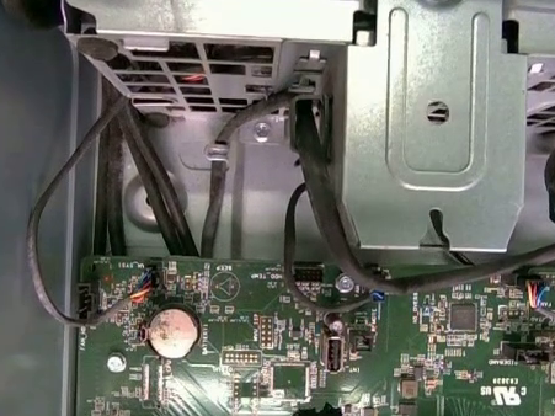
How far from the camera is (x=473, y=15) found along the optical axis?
0.128 metres

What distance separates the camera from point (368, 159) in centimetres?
12.5

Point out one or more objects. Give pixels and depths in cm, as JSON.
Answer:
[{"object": "grey metal drive cage", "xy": [433, 106], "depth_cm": 12.6}]

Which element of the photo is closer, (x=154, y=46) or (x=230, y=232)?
(x=154, y=46)

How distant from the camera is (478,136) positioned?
126mm

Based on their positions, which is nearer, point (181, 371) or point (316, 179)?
point (316, 179)

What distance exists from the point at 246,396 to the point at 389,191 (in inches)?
4.75

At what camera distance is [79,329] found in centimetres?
20.0

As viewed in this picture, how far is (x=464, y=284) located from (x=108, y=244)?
15.6 cm

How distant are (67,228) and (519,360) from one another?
19.6 centimetres

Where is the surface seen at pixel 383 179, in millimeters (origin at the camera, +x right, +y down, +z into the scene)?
(27, -7, 125)

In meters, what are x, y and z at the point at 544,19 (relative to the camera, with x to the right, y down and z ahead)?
(0.072, -0.051, 0.131)

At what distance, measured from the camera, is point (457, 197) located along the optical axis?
12.6 centimetres

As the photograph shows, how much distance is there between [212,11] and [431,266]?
0.452 ft

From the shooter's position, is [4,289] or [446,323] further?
[446,323]

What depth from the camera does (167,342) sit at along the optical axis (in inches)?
7.68

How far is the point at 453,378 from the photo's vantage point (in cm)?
20.6

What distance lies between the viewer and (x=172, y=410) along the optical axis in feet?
0.656
